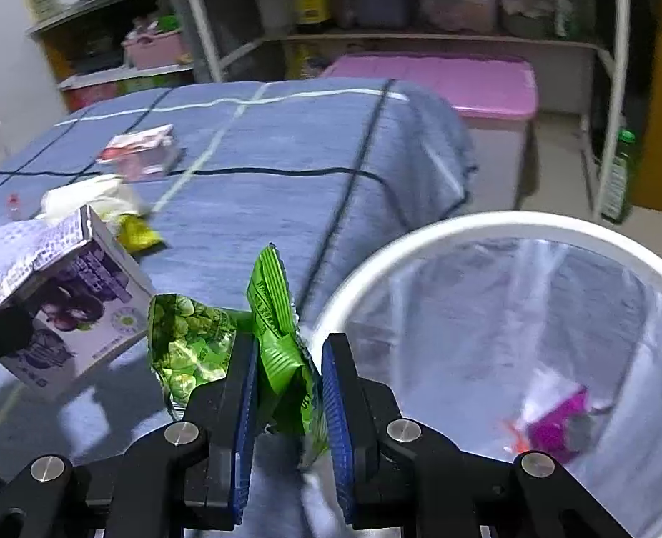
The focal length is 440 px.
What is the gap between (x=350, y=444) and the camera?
0.261ft

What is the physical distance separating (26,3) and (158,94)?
111.1 cm

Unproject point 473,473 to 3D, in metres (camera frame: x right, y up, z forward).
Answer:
(0.028, -0.039, 0.074)

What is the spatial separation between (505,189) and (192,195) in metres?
0.780

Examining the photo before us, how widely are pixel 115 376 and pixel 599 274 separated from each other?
0.317 m

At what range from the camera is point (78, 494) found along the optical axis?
0.063 meters

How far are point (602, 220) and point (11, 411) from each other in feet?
3.874

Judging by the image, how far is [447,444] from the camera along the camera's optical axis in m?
0.078

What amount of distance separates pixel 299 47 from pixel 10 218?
3.682 ft

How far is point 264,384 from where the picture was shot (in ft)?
0.382

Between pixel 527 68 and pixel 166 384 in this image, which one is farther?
pixel 527 68

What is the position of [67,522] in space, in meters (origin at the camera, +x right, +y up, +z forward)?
(-0.043, -0.044, 0.055)

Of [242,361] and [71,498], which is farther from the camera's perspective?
[242,361]

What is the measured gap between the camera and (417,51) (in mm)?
1120

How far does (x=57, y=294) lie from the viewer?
0.470 feet

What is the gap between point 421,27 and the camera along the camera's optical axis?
3.430 feet

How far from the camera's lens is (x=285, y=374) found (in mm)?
113

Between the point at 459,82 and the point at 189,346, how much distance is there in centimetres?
96.2

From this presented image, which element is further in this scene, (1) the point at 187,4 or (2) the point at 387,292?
(1) the point at 187,4

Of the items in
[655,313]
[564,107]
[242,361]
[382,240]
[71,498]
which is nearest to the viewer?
[71,498]

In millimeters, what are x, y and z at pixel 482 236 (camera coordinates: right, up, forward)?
(103, 20, 285)

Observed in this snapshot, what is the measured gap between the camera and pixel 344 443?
81 millimetres

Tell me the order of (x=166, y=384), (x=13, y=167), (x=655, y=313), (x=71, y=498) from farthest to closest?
(x=13, y=167), (x=655, y=313), (x=166, y=384), (x=71, y=498)
